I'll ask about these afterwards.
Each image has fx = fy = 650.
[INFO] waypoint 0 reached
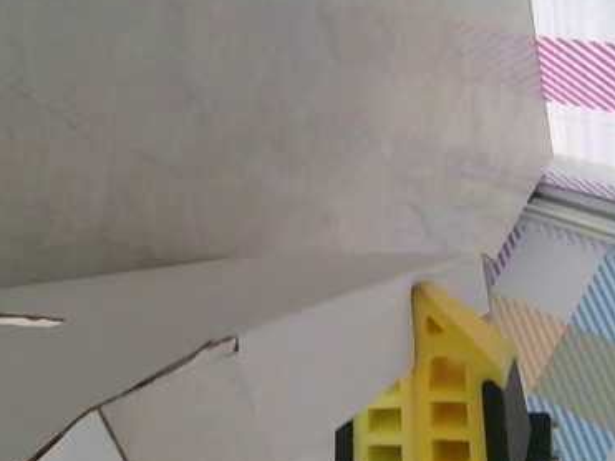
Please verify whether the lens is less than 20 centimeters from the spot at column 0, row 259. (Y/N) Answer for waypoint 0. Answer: N
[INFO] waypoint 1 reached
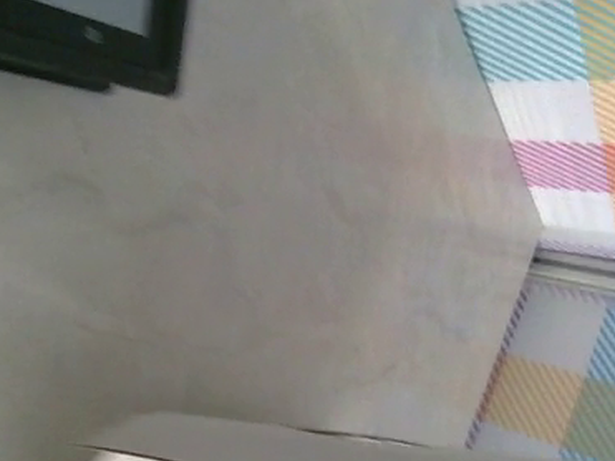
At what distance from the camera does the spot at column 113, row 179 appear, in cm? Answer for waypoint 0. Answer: 27 centimeters
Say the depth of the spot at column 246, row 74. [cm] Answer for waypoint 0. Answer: 31 centimeters
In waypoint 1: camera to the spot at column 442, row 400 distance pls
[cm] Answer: 63 centimeters
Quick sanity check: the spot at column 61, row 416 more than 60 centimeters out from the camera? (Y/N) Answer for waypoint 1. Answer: N
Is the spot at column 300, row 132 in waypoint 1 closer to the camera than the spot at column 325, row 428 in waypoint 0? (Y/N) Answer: N
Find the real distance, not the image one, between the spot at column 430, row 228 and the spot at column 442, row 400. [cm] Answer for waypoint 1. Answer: 19 centimeters
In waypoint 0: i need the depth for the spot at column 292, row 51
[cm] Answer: 34 centimeters
